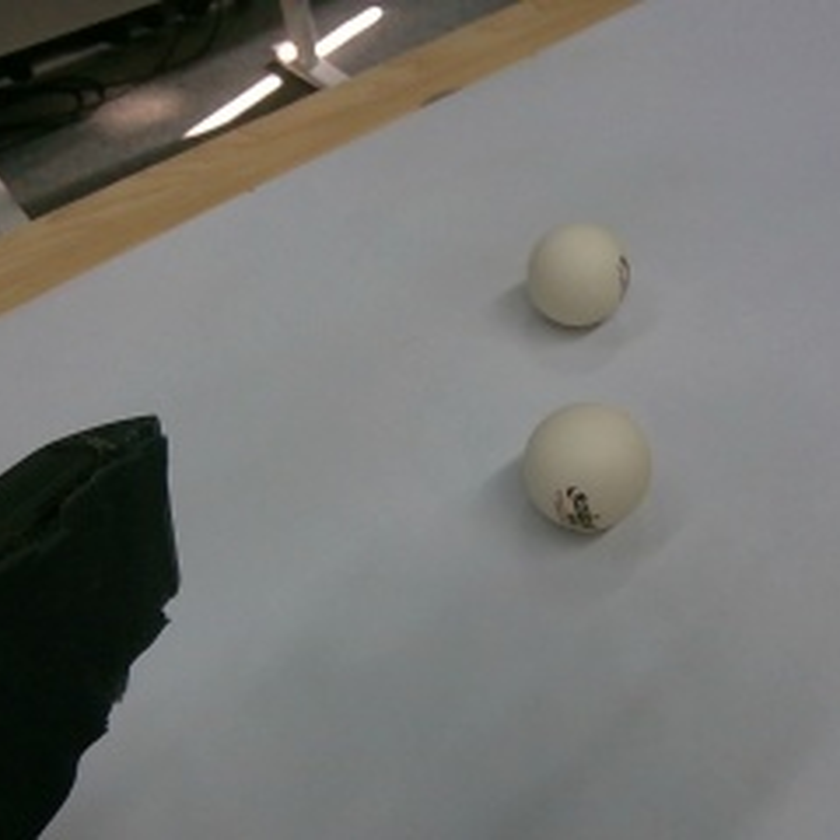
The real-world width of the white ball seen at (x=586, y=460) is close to 0.04 meters.
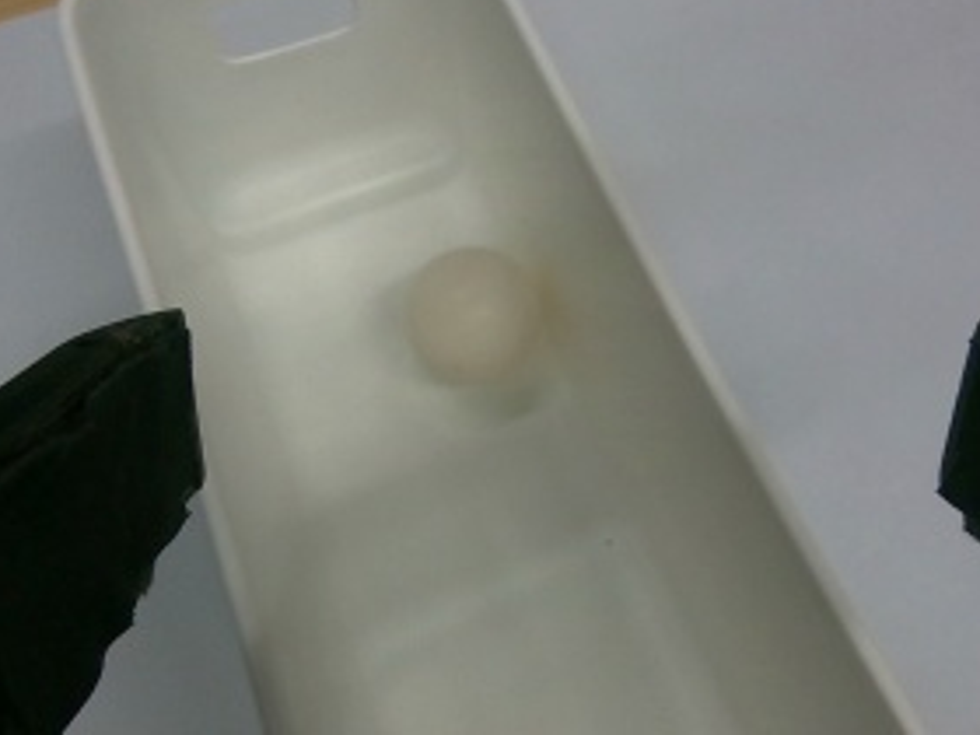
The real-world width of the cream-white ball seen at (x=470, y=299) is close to 0.04 meters.
